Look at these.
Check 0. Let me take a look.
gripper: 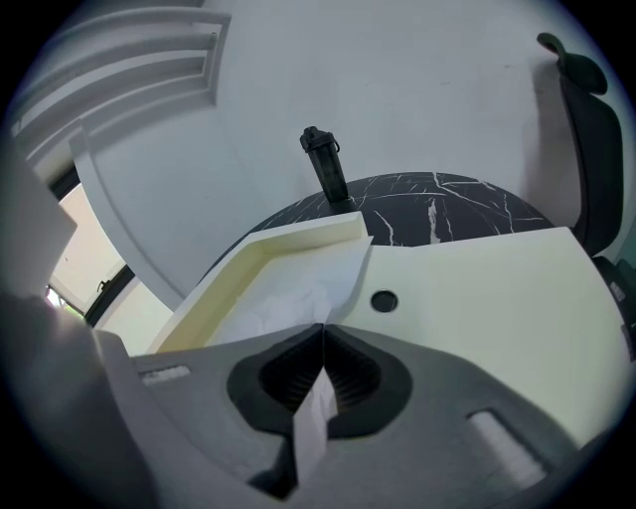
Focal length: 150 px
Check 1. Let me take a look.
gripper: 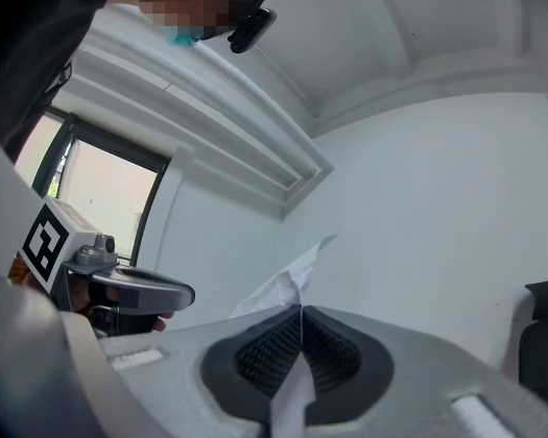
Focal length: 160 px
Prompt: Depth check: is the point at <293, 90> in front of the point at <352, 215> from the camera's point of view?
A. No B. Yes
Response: A. No

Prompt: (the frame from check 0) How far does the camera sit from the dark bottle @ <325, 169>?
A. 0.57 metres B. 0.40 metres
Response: B. 0.40 metres

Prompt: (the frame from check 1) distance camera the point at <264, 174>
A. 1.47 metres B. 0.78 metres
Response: A. 1.47 metres

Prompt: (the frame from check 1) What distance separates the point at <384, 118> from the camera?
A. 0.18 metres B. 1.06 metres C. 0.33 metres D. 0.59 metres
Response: B. 1.06 metres

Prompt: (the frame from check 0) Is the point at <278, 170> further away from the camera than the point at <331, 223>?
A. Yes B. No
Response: A. Yes

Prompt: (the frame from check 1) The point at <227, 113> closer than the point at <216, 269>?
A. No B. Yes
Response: B. Yes

